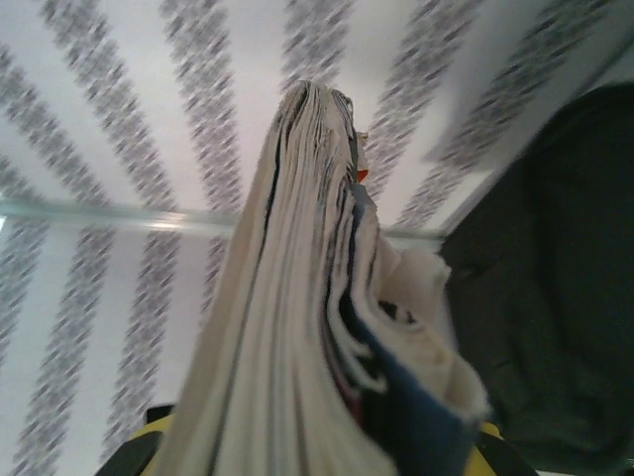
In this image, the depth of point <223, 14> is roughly 42.3 cm.
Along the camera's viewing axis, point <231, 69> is 49.1 cm out.
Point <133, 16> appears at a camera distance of 42.7 cm.
